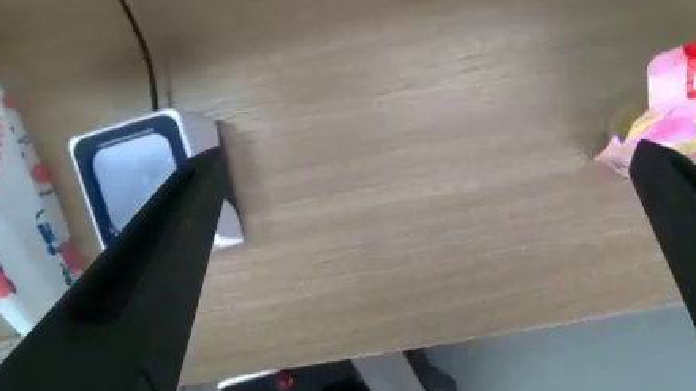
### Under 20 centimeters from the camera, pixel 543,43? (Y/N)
N

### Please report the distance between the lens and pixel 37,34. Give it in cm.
Approximately 49.7 centimeters

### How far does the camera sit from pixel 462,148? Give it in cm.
Approximately 42.7 centimeters

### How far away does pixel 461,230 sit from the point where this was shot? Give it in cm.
Approximately 42.2 centimeters

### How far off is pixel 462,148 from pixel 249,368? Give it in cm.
Approximately 25.8 centimeters

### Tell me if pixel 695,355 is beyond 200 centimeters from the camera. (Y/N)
N

